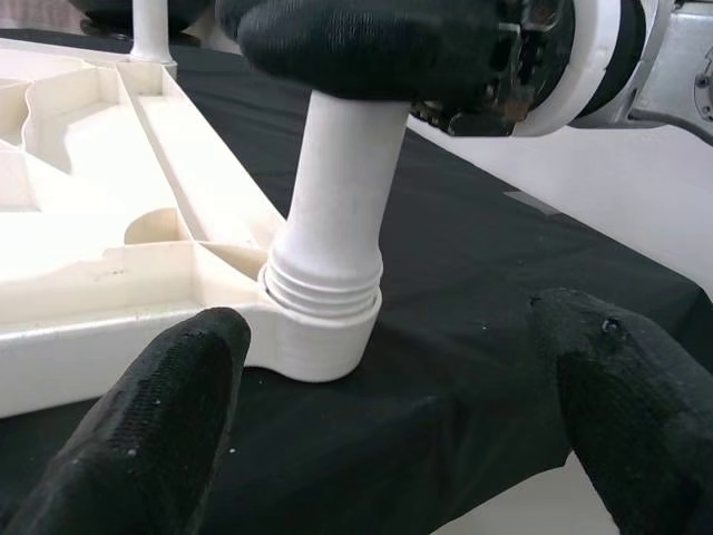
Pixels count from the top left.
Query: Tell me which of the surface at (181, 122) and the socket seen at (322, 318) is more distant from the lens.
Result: surface at (181, 122)
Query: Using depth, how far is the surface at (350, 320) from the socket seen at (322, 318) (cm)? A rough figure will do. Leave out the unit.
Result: 1
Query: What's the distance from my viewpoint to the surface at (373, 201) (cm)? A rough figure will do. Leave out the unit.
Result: 15
